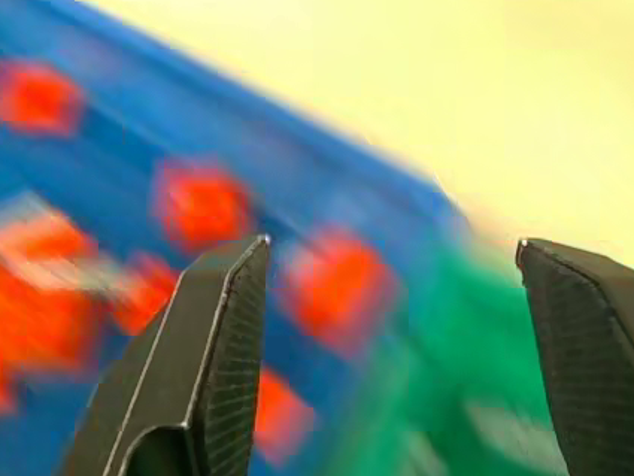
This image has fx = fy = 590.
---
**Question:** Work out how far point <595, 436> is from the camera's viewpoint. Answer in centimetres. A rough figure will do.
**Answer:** ~7cm

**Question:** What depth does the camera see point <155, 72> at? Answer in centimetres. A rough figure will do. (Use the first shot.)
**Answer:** ~23cm

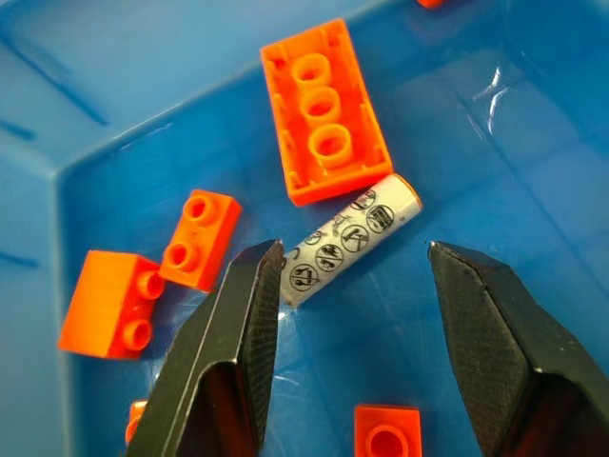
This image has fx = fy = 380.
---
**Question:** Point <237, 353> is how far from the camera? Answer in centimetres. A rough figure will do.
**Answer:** ~6cm

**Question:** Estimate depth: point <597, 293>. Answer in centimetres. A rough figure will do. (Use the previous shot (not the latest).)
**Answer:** ~7cm

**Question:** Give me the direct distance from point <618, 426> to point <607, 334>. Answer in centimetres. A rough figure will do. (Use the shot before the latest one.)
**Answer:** ~1cm

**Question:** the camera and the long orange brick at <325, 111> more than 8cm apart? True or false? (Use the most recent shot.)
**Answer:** True

